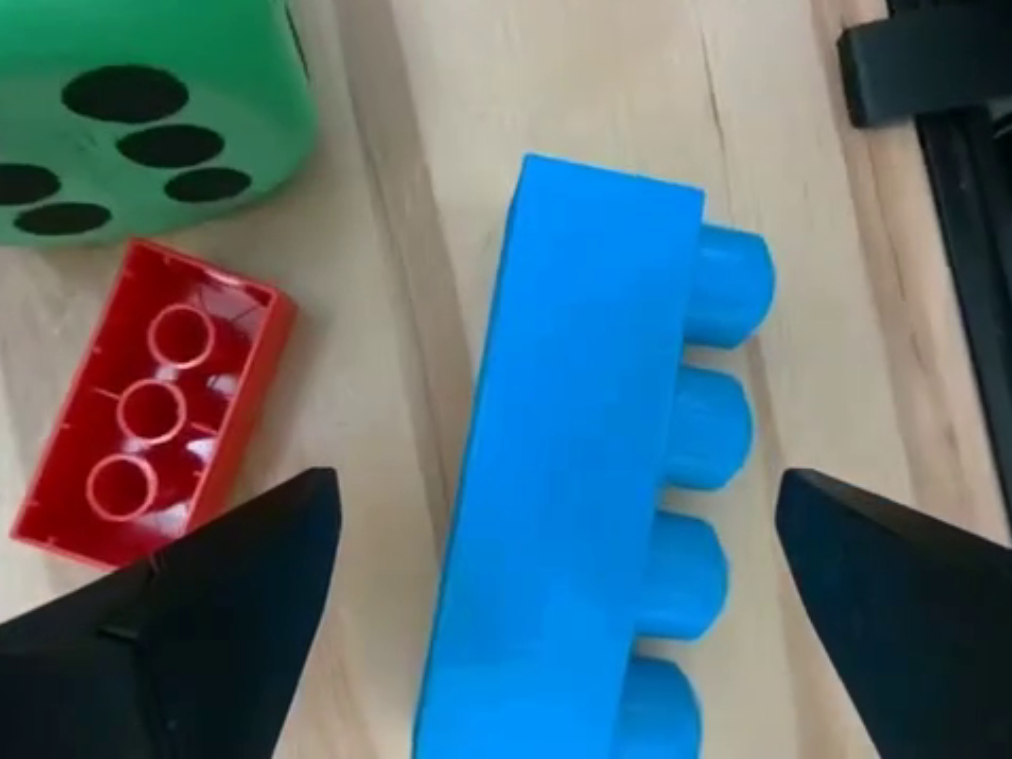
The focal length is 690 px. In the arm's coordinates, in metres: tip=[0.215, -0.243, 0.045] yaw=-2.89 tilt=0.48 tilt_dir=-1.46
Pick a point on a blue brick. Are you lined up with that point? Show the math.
Blue brick: pixel (578, 454)
Spot straight below the gripper: (547, 498)
Error right in the picture ≈ 0.005 m
Error up in the picture ≈ 0.008 m
Picture right, in the arm's axes = (cos(yaw), sin(yaw)) = (cos(-2.89), sin(-2.89)) = (-0.969, -0.249)
Picture up, in the arm's axes = (-sin(yaw), cos(yaw)) = (0.249, -0.969)
Move = error right * picture right + error up * picture up = 0.005 * (-0.969, -0.249) + 0.008 * (0.249, -0.969) = (-0.003, -0.009) m
New position = tip + move = (0.215, -0.243) + (-0.003, -0.009) = (0.212, -0.252) m
Distance to move = sqrt((-0.003)^2 + (-0.009)^2) = 0.009 m
Lined up (within 0.02 m)? 0.009 < 0.02, so yes
